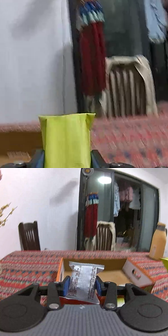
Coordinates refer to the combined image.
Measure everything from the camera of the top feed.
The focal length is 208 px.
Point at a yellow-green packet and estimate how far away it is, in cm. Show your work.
Position in the image: (66, 155)
Edge pixels: (44, 162), (91, 161)
Apparent size = sqrt((91 - 44)**2 + (162 - 161)**2) = 47 px
Actual size ~ 2.7 cm
Depth = focal length * actual size / apparent size = 208 * 2.7 / 47 = 11.9 cm
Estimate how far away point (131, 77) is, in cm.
161.3
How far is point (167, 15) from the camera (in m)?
2.675
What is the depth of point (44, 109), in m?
2.026
